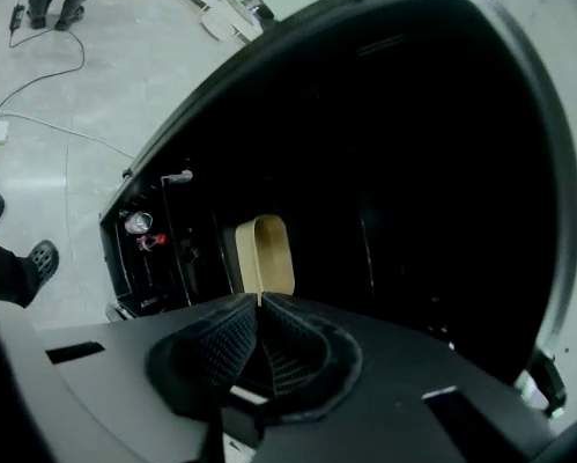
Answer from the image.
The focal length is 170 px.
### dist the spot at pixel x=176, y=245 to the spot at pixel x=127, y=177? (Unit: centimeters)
Roughly 18.9cm in a straight line.

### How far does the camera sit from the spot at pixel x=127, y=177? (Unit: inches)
That's 10.0in.

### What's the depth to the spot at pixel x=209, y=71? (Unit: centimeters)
It's roughly 114.2cm from the lens.

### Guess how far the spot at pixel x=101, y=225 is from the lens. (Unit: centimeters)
About 44.7cm.

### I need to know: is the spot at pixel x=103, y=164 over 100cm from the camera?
no

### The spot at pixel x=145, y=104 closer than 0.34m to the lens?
no

